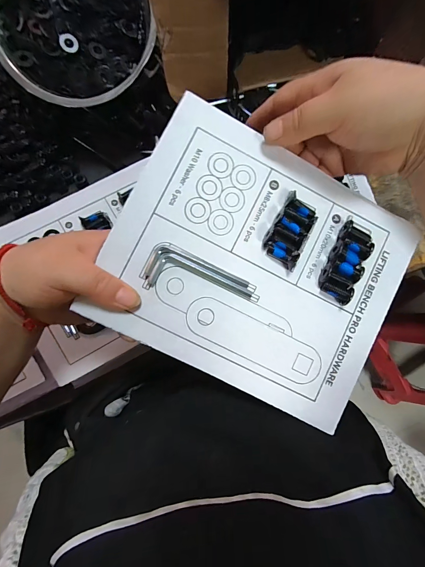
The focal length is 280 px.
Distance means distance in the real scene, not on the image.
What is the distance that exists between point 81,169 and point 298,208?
0.325 m

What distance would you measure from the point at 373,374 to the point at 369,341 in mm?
1085

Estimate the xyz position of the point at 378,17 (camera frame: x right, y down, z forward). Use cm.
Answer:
(22.7, -35.6, 40.2)

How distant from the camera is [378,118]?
183mm

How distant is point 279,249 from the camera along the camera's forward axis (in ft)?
0.712

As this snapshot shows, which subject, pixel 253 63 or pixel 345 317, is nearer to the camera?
pixel 345 317

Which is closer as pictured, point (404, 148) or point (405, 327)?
point (404, 148)

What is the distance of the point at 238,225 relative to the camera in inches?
8.92

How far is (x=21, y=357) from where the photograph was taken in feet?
0.779

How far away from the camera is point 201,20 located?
338 mm

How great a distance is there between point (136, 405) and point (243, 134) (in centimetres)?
29.4

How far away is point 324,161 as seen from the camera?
0.251 metres

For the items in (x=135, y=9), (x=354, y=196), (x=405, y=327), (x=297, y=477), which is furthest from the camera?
(x=405, y=327)

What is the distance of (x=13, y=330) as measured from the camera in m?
0.224

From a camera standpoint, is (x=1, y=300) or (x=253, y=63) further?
(x=253, y=63)

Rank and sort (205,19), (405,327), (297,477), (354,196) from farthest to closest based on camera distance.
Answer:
(405,327) > (205,19) > (354,196) > (297,477)

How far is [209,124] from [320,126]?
0.086 metres

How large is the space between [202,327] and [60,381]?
200 millimetres

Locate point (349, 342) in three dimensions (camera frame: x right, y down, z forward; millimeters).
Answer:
(112, 49, 213)

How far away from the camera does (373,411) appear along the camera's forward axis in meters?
1.049

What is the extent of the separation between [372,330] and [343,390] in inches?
2.13

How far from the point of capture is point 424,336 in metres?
0.765

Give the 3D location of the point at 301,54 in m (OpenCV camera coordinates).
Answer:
(0.137, -0.343, 0.452)
